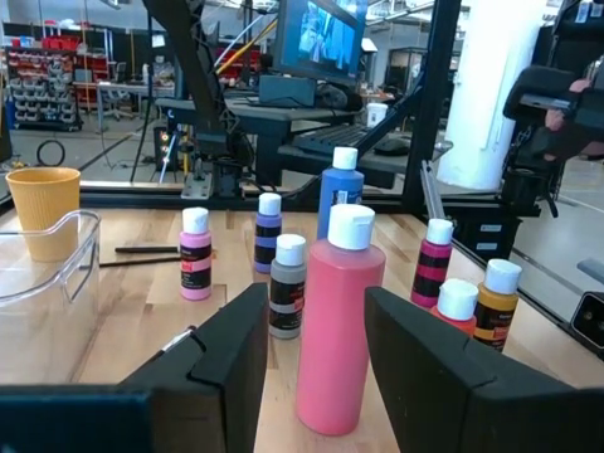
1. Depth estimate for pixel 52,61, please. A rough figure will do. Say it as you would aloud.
three thousand eight hundred seventeen millimetres
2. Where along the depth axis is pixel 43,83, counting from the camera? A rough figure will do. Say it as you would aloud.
three thousand eight hundred forty-three millimetres
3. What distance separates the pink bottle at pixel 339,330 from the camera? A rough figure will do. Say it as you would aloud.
two hundred seventy-two millimetres
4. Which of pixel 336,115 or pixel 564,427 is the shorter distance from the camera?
pixel 564,427
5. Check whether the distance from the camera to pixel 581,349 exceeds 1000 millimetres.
no
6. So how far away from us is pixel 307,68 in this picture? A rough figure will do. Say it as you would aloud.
one thousand eighty-six millimetres
